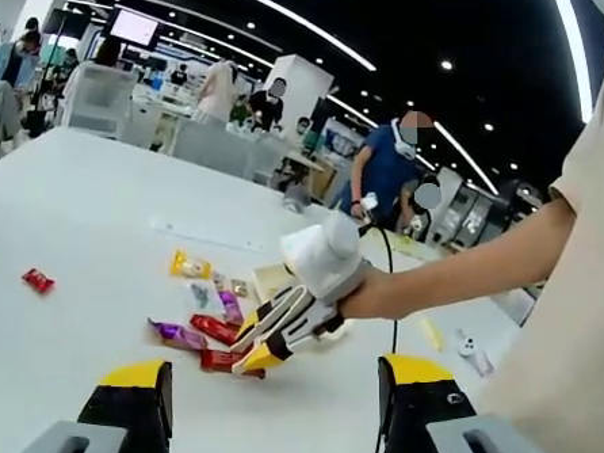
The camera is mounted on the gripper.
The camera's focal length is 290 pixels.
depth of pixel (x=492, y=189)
507.6 centimeters
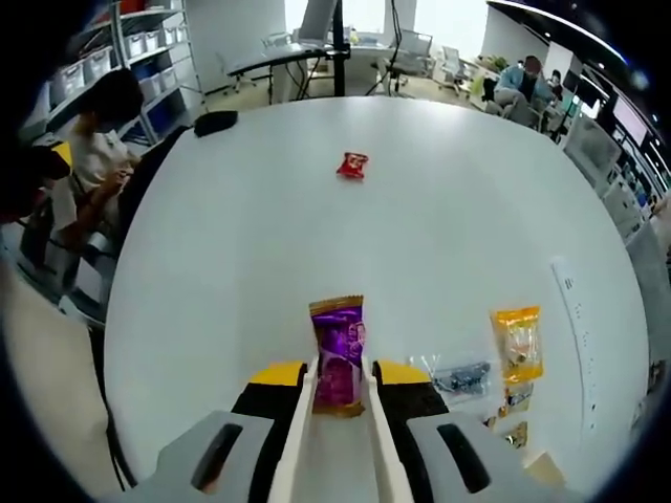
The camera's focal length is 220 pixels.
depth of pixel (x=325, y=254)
19.3 centimeters
